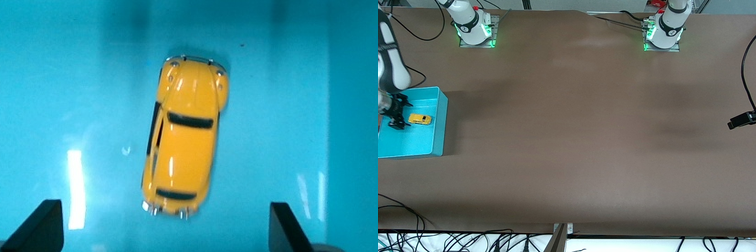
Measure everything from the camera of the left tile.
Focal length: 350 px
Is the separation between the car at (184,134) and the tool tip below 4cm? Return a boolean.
False

